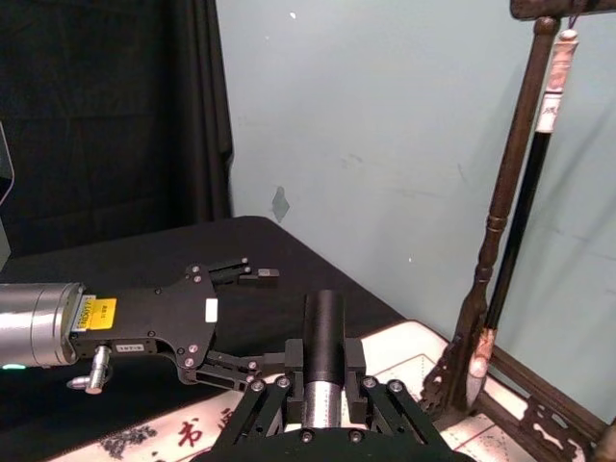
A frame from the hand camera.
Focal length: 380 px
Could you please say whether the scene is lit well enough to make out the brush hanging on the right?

Yes, the lighting is bright enough to see the hanging brush clearly.

Work out how far the surface at [89, 237] is from the camera's viewpoint. Give it in centimeters. Leave out the unit.

80.6

Which is nearer to the camera, would you say: the point at pixel [324, 328] or the surface at [123, 137]?

point at pixel [324, 328]

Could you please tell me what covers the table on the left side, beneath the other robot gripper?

A black cloth

How far back from the surface at [305, 32] is the surface at [88, 52] along the optical axis, in centimeters? Leave out the unit.

13.6

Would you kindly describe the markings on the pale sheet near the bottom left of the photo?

It has dark red characters and a dark, blotchy printed design on it.

